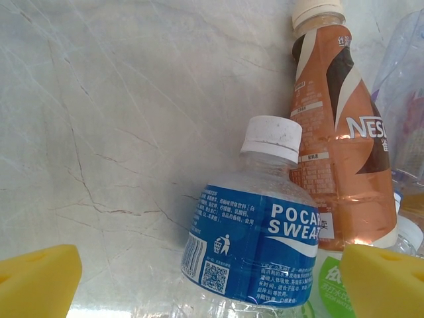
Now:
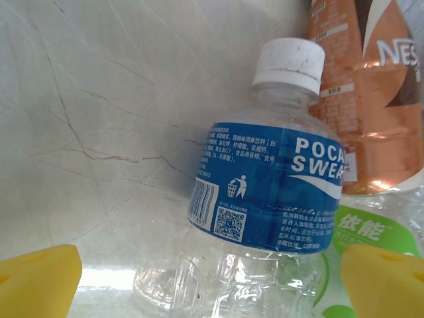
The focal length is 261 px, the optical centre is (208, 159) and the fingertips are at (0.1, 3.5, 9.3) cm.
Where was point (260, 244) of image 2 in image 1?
[241, 297]
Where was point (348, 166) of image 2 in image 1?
[326, 224]
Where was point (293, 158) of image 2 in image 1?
[269, 222]
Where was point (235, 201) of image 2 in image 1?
[220, 256]
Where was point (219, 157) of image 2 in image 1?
[208, 216]
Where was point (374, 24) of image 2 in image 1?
[344, 103]
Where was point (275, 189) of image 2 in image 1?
[254, 248]
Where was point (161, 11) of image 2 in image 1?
[167, 89]
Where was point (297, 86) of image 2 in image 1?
[277, 156]
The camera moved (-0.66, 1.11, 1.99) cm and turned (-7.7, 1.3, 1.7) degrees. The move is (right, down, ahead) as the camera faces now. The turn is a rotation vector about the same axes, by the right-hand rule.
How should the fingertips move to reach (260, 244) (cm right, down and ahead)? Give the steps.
Match in image 1: (241, 297)
Lens distortion: small
Corrected for the turn = (241, 297) rotated by (7.7, -1.3, -1.7) degrees = (237, 254)
Shift in x = 237 - 260 = -23 px
Pixels from centre = 237 - 208 = 29 px
Depth = (focal length * move right - pixels from centre * move ahead) / shift = (261 * (-0.66) - 29 * 1.99) / (-23) = (-172.26 - 57.71) / (-23) = -229.97 / (-23) = 10.0 cm
Right of the camera = (x - centre x) * depth / focal length = (260 - 208) * 10.0 / 261 = 2.0 cm
Down from the camera = (y - centre y) * depth / focal length = (244 - 159) * 10.0 / 261 = 3.3 cm
Offset = (right, down, depth) - fingertips = (2.0, 3.3, 10.0) - (0.1, 3.5, 9.3) = (1.9, -0.2, 0.7) cm
Between the fingers? maybe
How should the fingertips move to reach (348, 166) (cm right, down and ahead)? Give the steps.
Match in image 1: (326, 224)
Lens distortion: small
Corrected for the turn = (326, 224) rotated by (7.7, -1.3, -1.7) degrees = (318, 184)
Shift in x = 318 - 348 = -30 px
Pixels from centre = 318 - 208 = 110 px
Depth = (focal length * move right - pixels from centre * move ahead) / shift = (261 * (-0.66) - 110 * 1.99) / (-30) = (-172.26 - 218.9) / (-30) = -391.16 / (-30) = 13.0 cm
Right of the camera = (x - centre x) * depth / focal length = (348 - 208) * 13.0 / 261 = 7.0 cm
Down from the camera = (y - centre y) * depth / focal length = (166 - 159) * 13.0 / 261 = 0.3 cm
Offset = (right, down, depth) - fingertips = (7.0, 0.3, 13.0) - (0.1, 3.5, 9.3) = (6.9, -3.2, 3.7) cm
Between the fingers? no
